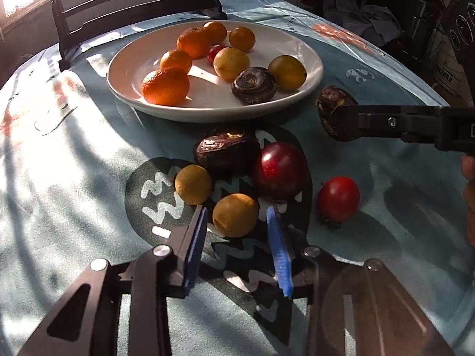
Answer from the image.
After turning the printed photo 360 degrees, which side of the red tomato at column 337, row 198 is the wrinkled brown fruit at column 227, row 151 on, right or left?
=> left
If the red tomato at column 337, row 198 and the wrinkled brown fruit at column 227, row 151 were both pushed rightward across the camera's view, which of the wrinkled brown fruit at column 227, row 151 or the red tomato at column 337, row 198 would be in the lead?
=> the red tomato
